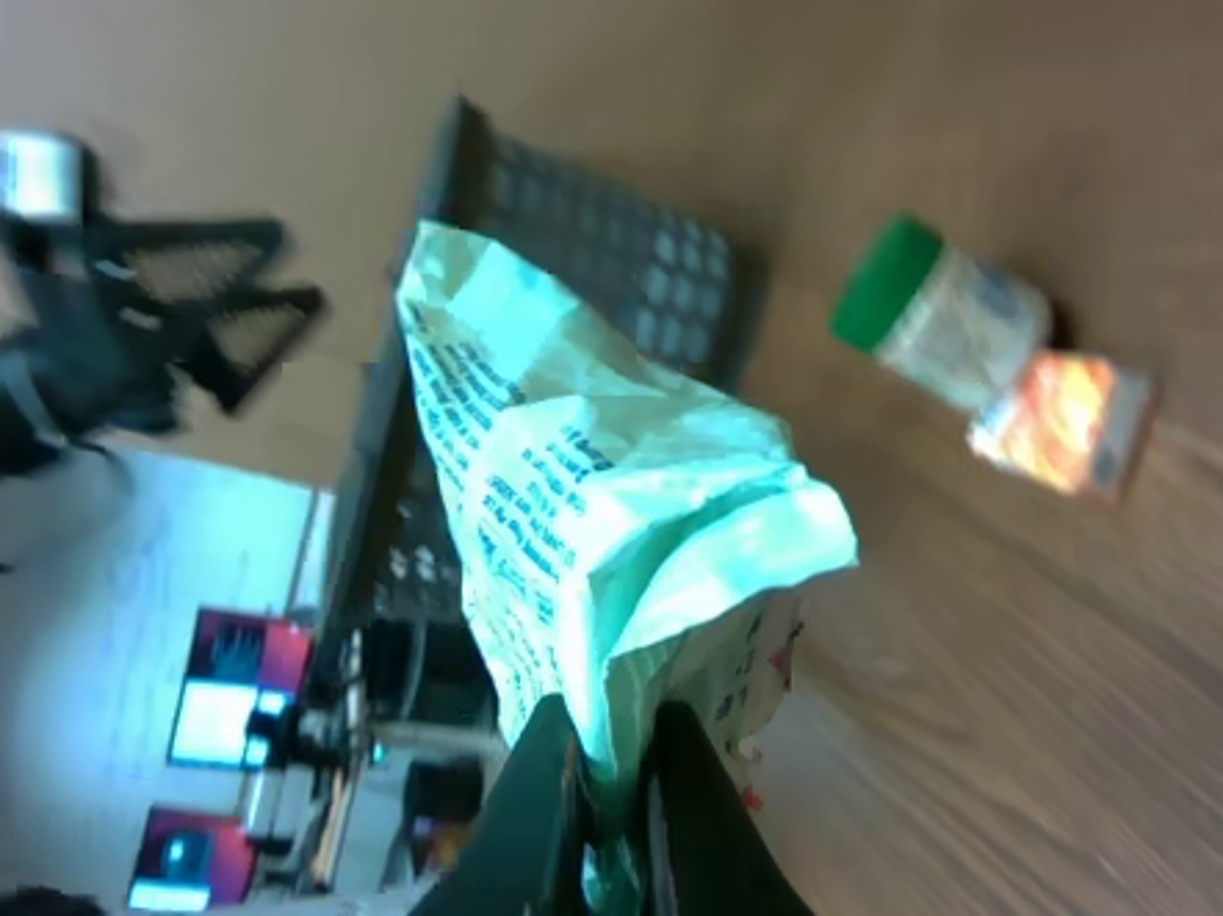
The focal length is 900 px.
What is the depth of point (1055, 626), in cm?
37.6
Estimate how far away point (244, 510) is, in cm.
311.2
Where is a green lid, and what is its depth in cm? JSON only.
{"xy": [892, 275], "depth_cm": 39.8}
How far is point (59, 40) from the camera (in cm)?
80.9
